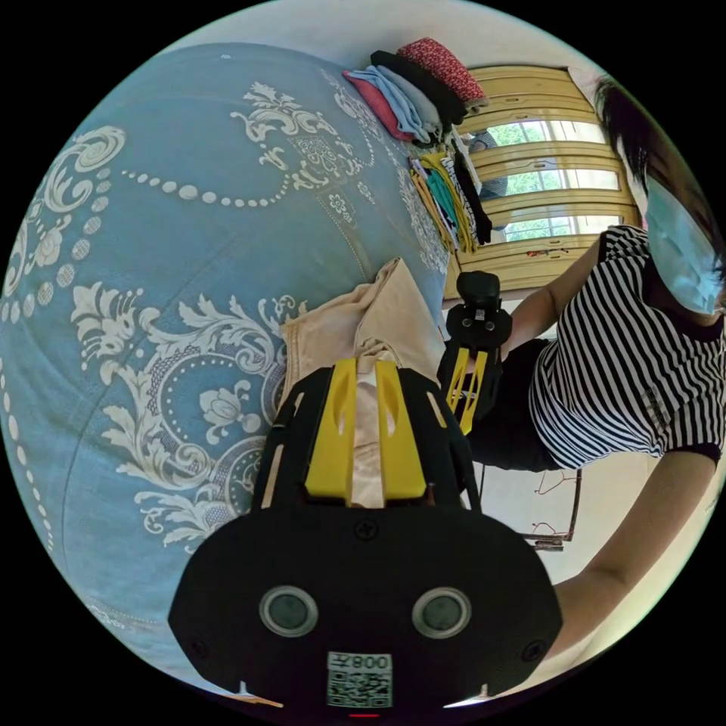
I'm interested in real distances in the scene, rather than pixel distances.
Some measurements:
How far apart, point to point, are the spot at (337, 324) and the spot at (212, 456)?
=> ~16.5 cm.
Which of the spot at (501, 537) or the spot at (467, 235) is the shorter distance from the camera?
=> The spot at (501, 537).
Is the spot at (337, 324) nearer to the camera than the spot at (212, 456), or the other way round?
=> The spot at (212, 456).
